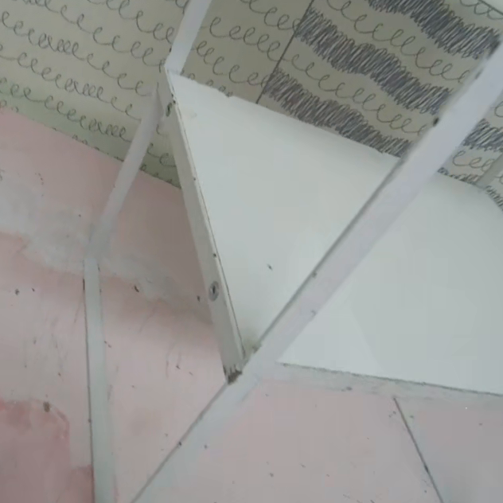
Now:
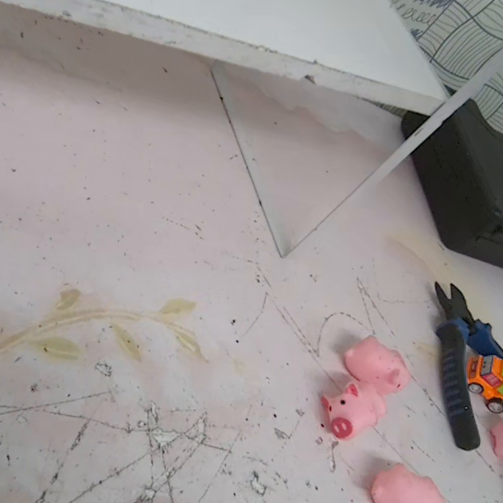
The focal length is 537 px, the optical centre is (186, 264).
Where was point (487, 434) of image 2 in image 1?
out of view
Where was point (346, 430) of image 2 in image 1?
out of view
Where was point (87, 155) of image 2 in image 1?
[265, 424]
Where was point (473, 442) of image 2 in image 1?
out of view
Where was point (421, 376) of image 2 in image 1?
out of view
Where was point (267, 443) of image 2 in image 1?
out of view
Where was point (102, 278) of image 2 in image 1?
out of view
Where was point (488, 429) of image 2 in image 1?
out of view
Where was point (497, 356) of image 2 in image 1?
out of view
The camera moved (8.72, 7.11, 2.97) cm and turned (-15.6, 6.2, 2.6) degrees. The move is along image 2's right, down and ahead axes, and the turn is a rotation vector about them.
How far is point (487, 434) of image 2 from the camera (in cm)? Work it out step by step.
Same point in image 1: out of view, so can't triangulate
Depth by eye ≈ 44.4 cm
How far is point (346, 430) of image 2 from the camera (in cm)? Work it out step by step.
Same point in image 1: out of view, so can't triangulate
Depth by eye ≈ 34.4 cm
